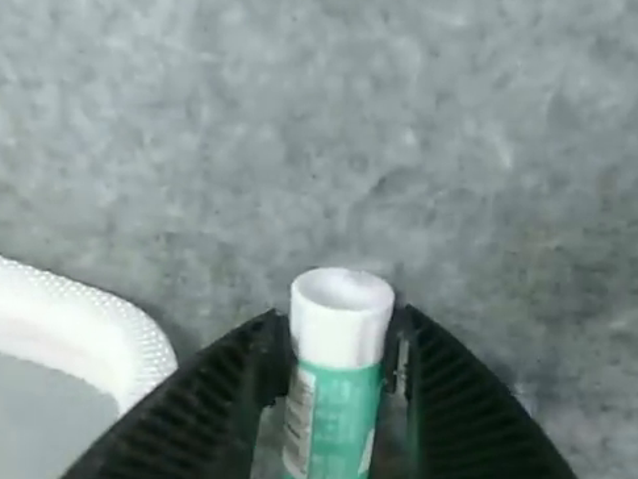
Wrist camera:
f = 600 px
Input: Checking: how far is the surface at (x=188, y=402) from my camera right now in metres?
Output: Looks like 0.100 metres.
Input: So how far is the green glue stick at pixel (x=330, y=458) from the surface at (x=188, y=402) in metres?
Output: It comes to 0.034 metres.
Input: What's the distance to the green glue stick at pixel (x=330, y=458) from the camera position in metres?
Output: 0.118 metres or so.
